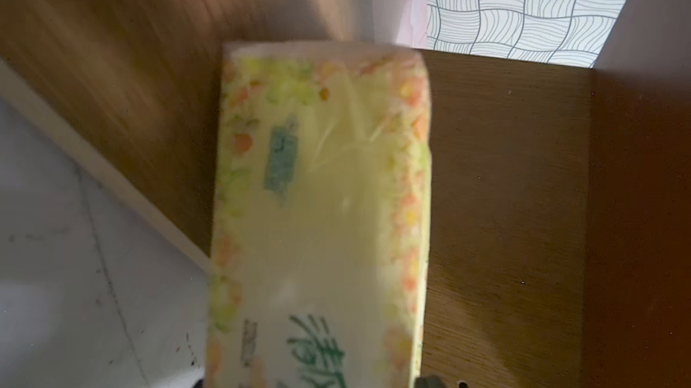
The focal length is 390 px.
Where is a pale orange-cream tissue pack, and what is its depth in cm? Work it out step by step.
Pixel: (323, 163)
Endpoints: (209, 286), (423, 298)
Size in the image = sqrt((423 - 209)^2 + (298 - 286)^2) = 214 px
Real size: about 4.2 cm
Distance = focal length * real size / size in the image = 390 * 4.2 / 214 = 7.7 cm
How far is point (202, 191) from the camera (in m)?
0.101
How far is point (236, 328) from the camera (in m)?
0.075
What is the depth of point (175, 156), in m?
0.089
